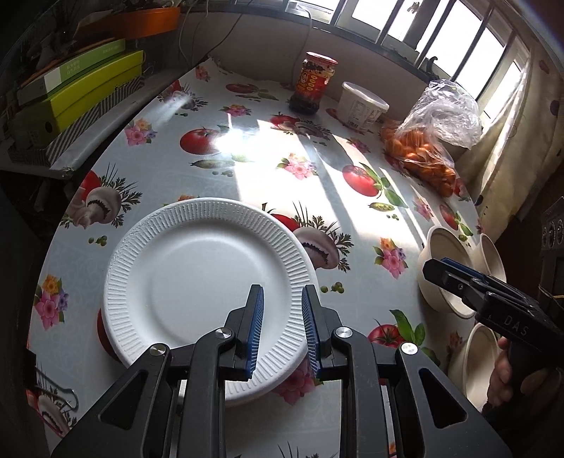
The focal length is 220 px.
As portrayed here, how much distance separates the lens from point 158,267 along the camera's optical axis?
161 millimetres

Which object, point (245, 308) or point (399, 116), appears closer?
point (245, 308)

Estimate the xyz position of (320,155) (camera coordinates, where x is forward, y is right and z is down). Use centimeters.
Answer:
(32.3, 6.4, -12.9)

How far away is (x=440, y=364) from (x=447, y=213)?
0.328m

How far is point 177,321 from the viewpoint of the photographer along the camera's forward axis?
0.495 ft

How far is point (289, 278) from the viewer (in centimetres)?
17.7

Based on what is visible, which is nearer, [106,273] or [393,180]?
[106,273]

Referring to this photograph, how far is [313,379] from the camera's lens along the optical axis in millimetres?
154

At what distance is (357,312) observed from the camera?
0.198 m

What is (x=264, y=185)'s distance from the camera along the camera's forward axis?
256 mm

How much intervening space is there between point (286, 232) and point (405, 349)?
147mm

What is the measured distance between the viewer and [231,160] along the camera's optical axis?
0.266 metres

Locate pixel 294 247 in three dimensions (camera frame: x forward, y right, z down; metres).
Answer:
(0.189, 0.013, 0.009)

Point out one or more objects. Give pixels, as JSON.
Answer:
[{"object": "curtain", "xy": [511, 148]}]

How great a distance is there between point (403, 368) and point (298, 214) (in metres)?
0.204

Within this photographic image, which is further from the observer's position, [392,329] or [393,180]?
[393,180]

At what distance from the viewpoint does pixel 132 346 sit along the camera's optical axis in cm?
11.0

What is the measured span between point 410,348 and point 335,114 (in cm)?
53.2
